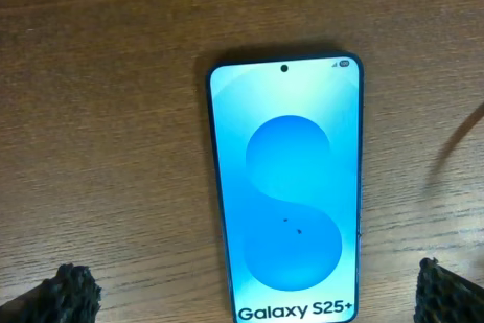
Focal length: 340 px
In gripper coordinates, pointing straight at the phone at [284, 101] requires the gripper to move up.
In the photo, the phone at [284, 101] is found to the right of the gripper.
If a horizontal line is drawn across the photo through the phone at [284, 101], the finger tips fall below it.
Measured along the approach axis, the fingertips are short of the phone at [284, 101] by 9 cm.
